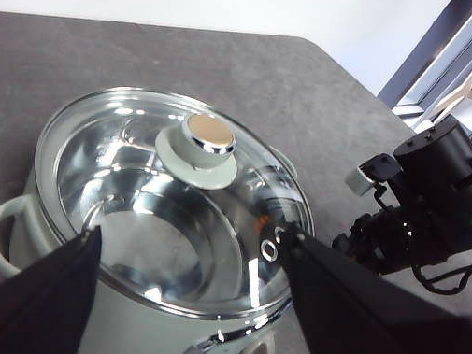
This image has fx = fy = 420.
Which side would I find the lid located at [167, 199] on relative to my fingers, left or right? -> left
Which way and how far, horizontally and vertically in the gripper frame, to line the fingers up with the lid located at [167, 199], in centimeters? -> 2.6 cm left, 13.3 cm down
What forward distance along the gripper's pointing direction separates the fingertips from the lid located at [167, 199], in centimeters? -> 29.0 cm
